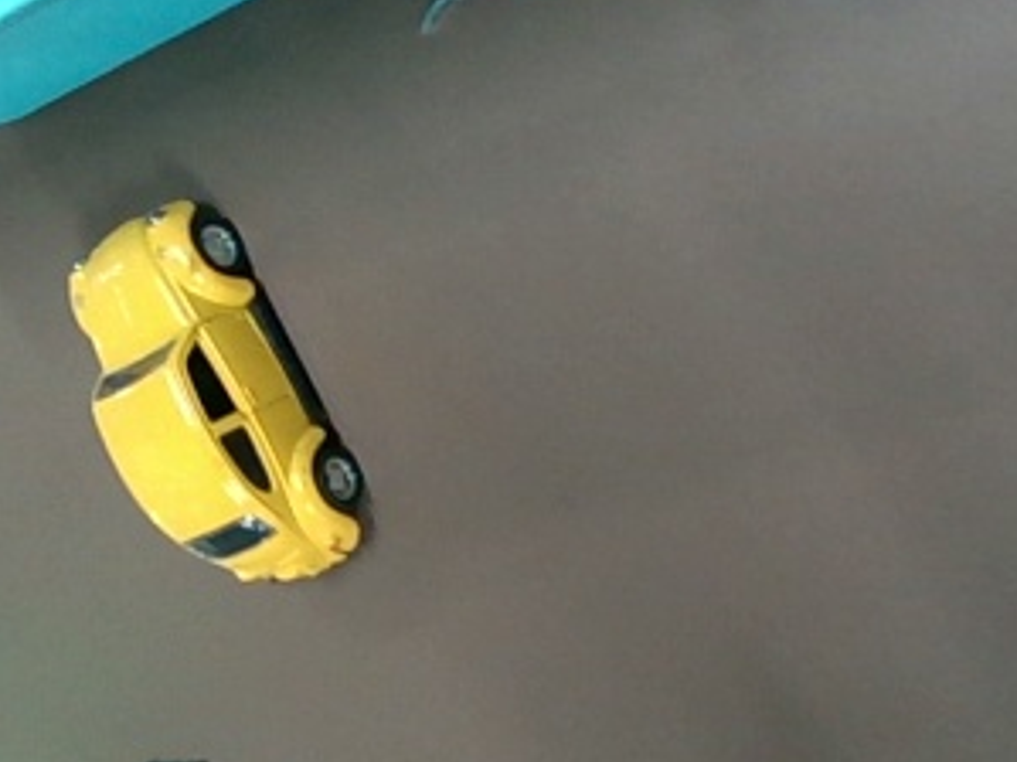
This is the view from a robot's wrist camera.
| camera-to-yellow beetle car distance | 33.5 cm |
| the yellow beetle car measured width | 5.3 cm |
| the yellow beetle car max extent | 10.2 cm |
